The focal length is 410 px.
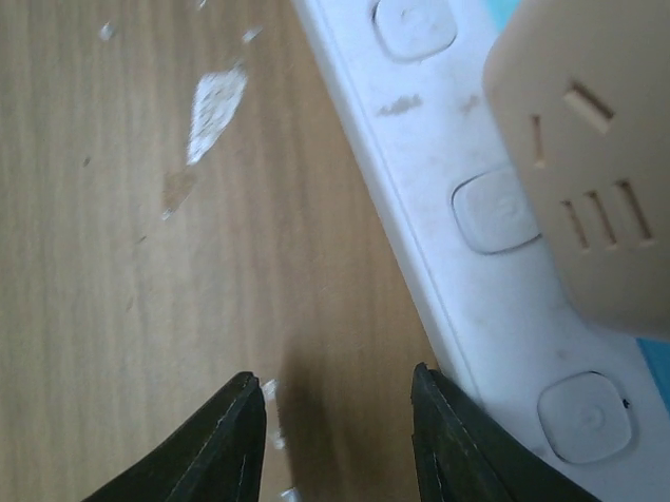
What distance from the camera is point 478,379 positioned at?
0.083 metres

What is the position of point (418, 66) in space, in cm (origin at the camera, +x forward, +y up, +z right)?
(8.7, 3.9, 1.8)

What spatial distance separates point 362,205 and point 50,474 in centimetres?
11.1

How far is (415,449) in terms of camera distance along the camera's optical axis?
0.092 m

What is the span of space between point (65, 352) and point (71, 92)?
74mm

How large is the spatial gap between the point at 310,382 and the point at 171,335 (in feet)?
0.130

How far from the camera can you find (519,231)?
0.272 feet

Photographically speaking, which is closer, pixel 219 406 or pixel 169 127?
pixel 219 406

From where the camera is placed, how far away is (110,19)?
11.9 cm

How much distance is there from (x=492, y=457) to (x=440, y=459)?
18 millimetres

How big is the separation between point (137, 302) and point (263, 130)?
0.058m

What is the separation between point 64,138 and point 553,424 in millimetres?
142

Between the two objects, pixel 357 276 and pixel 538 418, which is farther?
pixel 357 276

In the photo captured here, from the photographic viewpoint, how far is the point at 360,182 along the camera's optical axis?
11.1 centimetres

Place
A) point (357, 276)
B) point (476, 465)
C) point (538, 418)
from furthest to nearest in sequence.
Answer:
point (357, 276) > point (538, 418) > point (476, 465)

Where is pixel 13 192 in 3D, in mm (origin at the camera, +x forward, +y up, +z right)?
(116, 17, -91)

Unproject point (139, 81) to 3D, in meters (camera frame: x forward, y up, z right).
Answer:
(0.117, 0.048, -0.056)

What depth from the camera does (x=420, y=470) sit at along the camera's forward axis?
8.9cm

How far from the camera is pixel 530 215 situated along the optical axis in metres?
0.083

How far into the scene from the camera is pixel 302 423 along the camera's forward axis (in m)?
0.107

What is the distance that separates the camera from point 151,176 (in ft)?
0.376

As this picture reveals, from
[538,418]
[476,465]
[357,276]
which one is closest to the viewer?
[476,465]

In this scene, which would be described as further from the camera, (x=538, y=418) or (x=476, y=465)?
(x=538, y=418)
